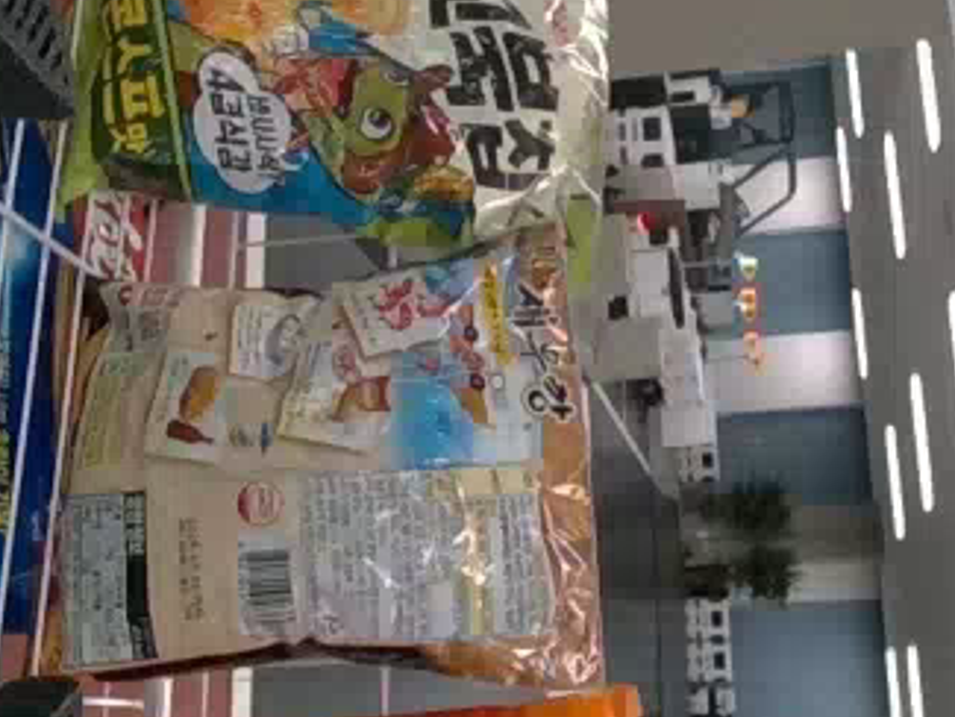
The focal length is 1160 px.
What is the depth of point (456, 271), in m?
0.425
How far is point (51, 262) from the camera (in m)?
0.458
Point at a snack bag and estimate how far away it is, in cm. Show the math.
Location: (280, 63)
Edges: (87, 19), (605, 92)
Apparent span = sqrt((605 - 87)^2 + (92 - 19)^2) = 523 px
True span: about 21.8 cm
Depth = focal length * true span / apparent span = 1160 * 21.8 / 523 = 48.4 cm
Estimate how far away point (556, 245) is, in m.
0.437
